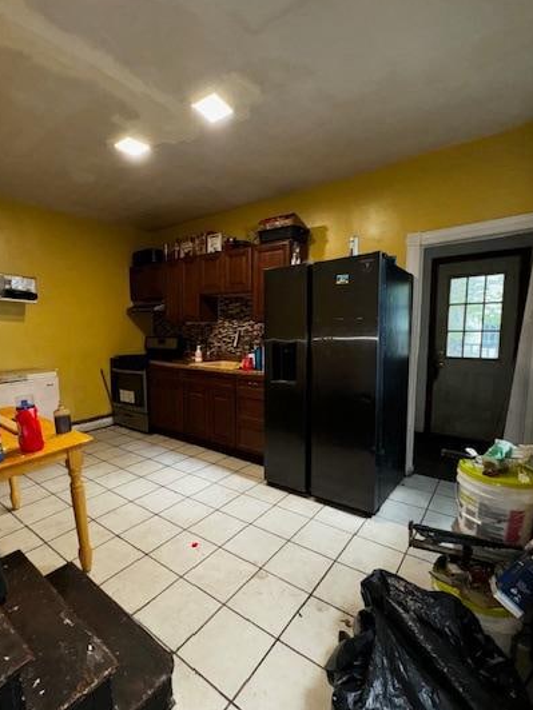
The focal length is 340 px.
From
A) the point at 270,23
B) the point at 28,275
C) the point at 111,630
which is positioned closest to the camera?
the point at 111,630

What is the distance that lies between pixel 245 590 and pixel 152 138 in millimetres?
3025

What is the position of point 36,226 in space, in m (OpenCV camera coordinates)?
(-2.60, -1.45, 3.73)

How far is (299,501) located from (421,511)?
0.89 meters

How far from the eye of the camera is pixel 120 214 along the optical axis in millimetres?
4139

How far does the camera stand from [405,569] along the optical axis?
1.89m

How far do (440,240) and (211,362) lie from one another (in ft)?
8.88

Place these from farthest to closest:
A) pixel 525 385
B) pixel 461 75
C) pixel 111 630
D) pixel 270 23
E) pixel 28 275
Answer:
pixel 28 275 > pixel 525 385 > pixel 461 75 > pixel 270 23 > pixel 111 630

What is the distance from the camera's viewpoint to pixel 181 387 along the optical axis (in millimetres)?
3921

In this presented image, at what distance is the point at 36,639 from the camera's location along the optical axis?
999 millimetres

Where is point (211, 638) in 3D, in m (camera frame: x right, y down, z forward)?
(-0.25, 1.27, 1.44)

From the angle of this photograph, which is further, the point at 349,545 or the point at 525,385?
the point at 525,385

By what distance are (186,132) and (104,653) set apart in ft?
9.58

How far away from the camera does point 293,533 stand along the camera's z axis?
223cm

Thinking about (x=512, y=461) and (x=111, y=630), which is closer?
(x=111, y=630)

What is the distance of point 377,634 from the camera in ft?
3.51

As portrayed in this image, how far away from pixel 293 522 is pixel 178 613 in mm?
1002

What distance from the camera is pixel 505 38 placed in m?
1.79

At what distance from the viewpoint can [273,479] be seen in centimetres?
286

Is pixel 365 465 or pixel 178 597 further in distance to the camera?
pixel 365 465

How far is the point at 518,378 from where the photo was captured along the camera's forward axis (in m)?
2.60

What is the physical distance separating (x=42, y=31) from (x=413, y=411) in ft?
11.3

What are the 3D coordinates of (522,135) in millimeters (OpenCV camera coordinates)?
(1780, -1526, 2544)
